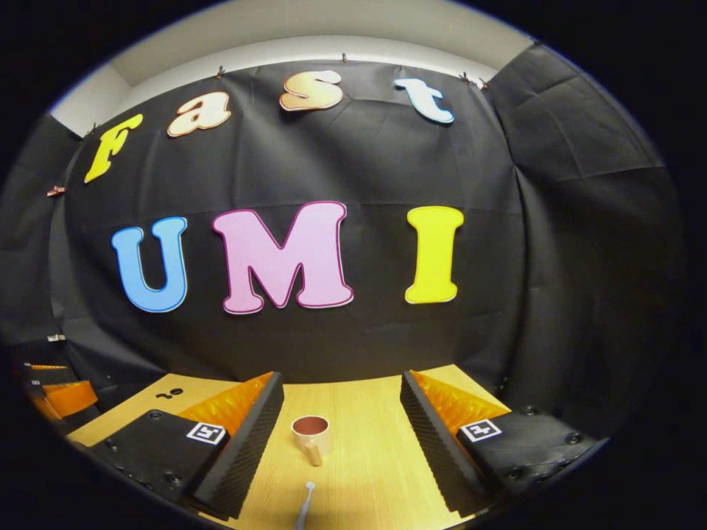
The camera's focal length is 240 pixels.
Give me the depth of the cup seen at column 311, row 436. Give it in cm. Number only.

30.6

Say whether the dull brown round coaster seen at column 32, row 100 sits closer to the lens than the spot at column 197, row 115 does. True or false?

Not found.

Which is further into the scene, the spot at column 352, row 392 or the spot at column 476, row 330?

spot at column 476, row 330

which is nearer, the spot at column 423, row 156 or the spot at column 197, row 166

spot at column 197, row 166

